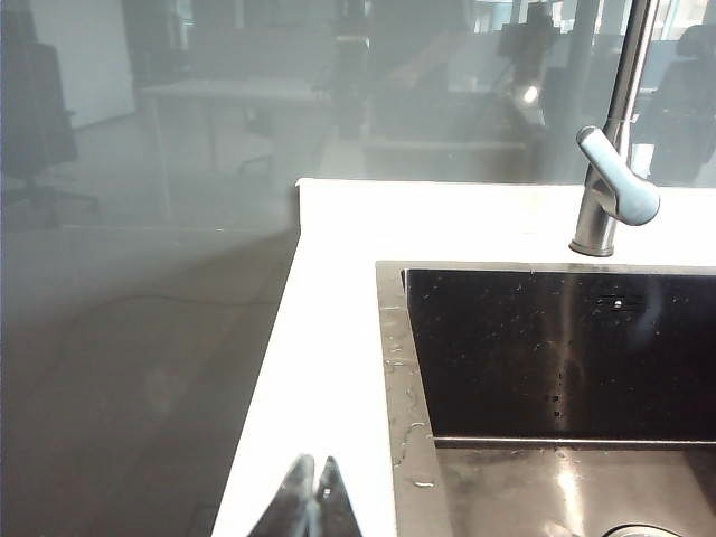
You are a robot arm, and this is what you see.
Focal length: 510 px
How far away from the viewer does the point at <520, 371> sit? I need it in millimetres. 546
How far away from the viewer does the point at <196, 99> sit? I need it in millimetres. 578
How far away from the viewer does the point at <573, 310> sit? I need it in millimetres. 521
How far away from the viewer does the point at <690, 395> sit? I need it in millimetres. 558
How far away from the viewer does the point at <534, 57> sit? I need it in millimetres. 571
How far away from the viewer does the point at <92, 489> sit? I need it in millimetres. 795
